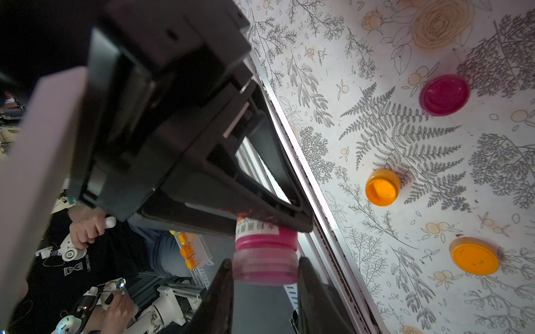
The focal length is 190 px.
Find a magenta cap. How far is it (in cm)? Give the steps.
Pixel: (444, 94)
Edges: (435, 78), (453, 112)
Size in the image = sqrt((453 - 435)^2 + (112 - 78)^2) = 38 px
Physical size: about 3.2 cm
Distance from the camera = focal length * physical size / size in the image = 190 * 3.2 / 38 = 16.0 cm
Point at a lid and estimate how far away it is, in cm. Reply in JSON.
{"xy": [474, 258], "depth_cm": 19.0}
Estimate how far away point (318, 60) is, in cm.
24.3
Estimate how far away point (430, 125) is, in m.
0.193
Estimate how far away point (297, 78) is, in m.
0.266
